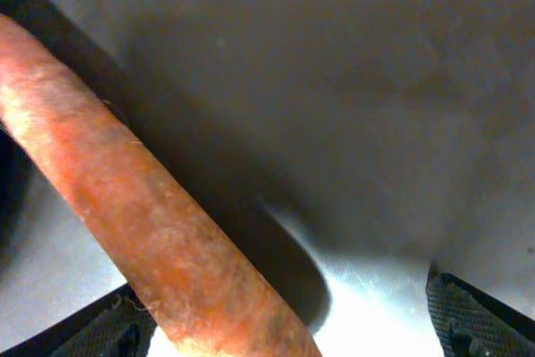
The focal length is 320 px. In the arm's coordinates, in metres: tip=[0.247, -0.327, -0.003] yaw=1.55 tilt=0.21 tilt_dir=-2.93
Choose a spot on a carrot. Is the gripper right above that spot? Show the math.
Carrot: pixel (223, 315)
Where the gripper would land: (287, 292)
Error right in the picture ≈ -0.012 m
Error up in the picture ≈ 0.010 m (measured in the arm's xy plane; from this camera angle, the point appears below the landing spot)
Picture right, in the arm's axes = (cos(yaw), sin(yaw)) = (cos(1.55), sin(1.55)) = (0.021, 1.000)
Picture up, in the arm's axes = (-sin(yaw), cos(yaw)) = (-1.000, 0.021)
Move = error right * picture right + error up * picture up = -0.012 * (0.021, 1.000) + 0.010 * (-1.000, 0.021) = (-0.010, -0.012) m
Target = tip + move = (0.247, -0.327) + (-0.010, -0.012) = (0.237, -0.339) m
Length of the move = sqrt((-0.010)^2 + (-0.012)^2) = 0.016 m
Lined up (within 0.02 m)? 0.016 < 0.02, so yes
